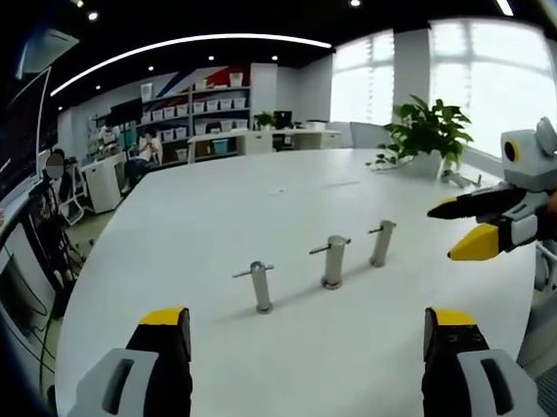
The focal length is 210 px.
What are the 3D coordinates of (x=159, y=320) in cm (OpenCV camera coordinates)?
(-6.0, 5.3, 7.8)

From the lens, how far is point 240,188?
0.575 metres

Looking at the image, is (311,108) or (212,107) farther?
(311,108)

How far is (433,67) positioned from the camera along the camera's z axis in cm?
165.6

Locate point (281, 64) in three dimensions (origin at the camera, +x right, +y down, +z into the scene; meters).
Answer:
(-0.027, -3.852, 4.602)

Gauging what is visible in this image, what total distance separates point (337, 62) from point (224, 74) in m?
2.734

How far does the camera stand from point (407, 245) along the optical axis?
0.300m

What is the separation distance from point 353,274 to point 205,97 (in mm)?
5148

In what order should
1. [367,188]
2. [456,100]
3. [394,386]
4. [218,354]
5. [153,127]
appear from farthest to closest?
[153,127], [456,100], [367,188], [218,354], [394,386]

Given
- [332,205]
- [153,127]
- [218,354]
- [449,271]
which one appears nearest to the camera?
[218,354]

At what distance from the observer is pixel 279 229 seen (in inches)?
14.37

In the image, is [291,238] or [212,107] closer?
[291,238]

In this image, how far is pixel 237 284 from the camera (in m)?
0.245

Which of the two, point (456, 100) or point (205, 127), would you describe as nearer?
point (456, 100)

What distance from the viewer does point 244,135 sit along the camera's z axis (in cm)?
270.1

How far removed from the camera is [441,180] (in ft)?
2.302

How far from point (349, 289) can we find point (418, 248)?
0.546 ft

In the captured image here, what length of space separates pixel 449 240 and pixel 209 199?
553mm

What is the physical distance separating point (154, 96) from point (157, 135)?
115.5cm

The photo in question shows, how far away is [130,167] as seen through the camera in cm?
280.5

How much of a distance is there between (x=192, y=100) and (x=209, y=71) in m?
0.934

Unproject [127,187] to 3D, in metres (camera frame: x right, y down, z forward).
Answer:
(-2.573, -0.400, 2.822)

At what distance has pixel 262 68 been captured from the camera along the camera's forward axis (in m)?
4.430
